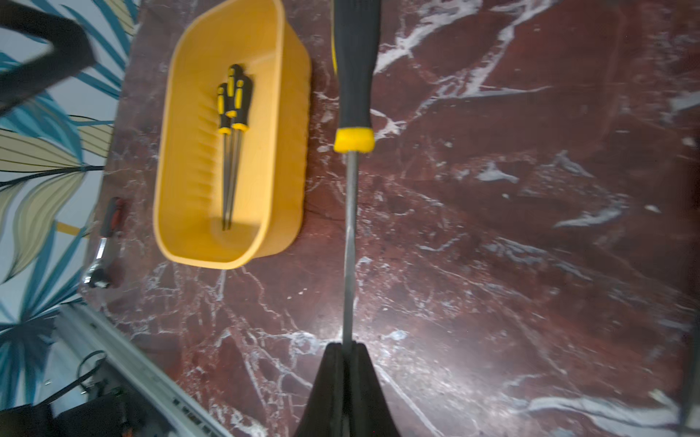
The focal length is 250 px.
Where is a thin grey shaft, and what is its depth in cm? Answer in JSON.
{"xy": [237, 132], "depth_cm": 30.7}
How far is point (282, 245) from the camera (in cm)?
23.7
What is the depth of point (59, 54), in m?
0.108
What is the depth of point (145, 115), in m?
0.429
